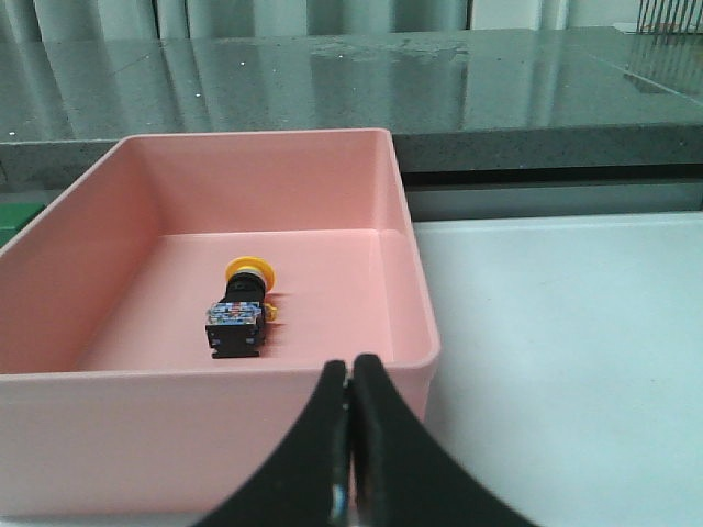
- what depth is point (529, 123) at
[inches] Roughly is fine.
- The camera is separated from point (529, 123) by 20 inches.
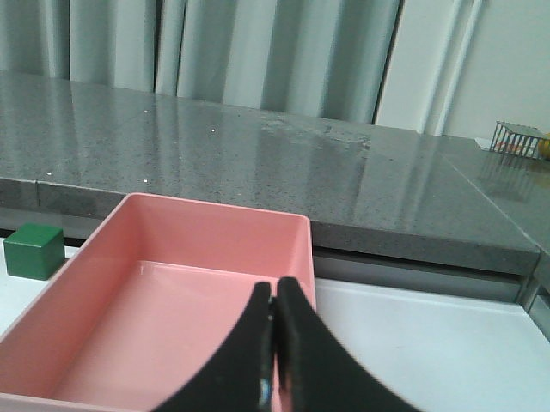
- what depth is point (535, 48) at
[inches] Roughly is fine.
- The camera is separated from point (535, 48) by 42 inches.
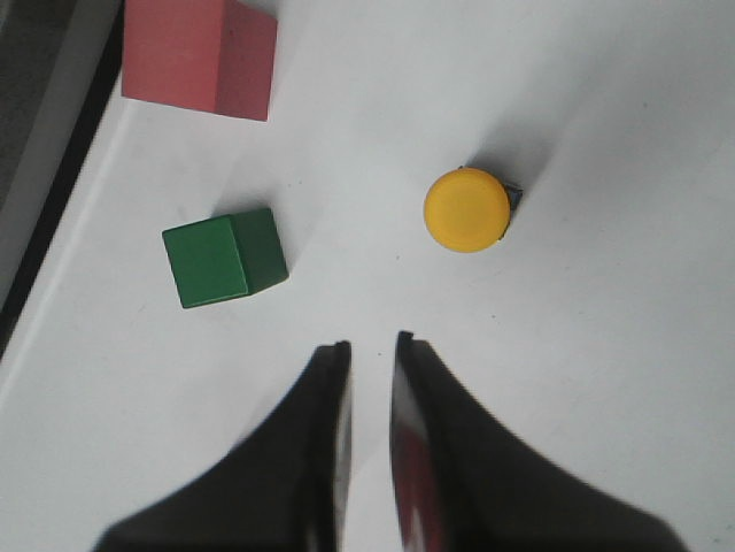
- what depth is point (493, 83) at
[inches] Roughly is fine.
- The camera is separated from point (493, 83) by 12 inches.
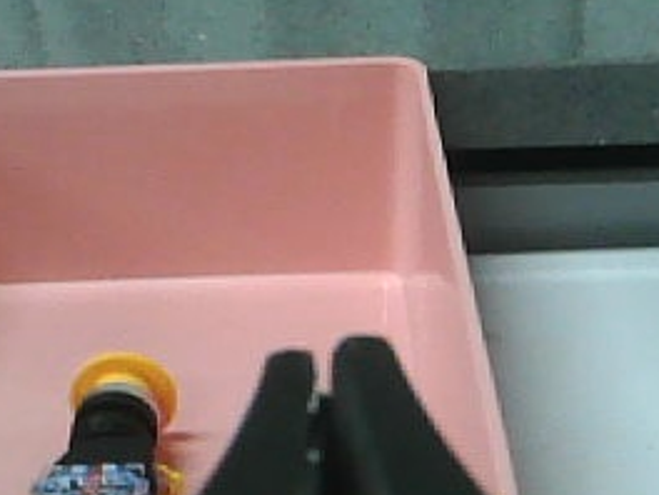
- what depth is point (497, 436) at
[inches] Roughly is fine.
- The camera is separated from point (497, 436) by 11 inches.
